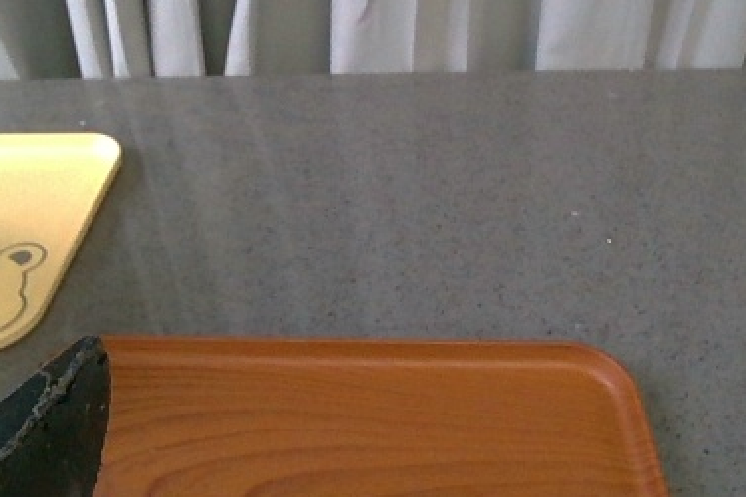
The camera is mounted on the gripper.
<question>need to line up on the wooden tray @ (303, 494), how much each way</question>
<answer>1.6 in left / 9.1 in down.</answer>
<question>Question for the scene: gripper goes 3 in ahead in its facing direction — is the wooden tray @ (303, 494) still beyond it?</question>
<answer>Yes.</answer>
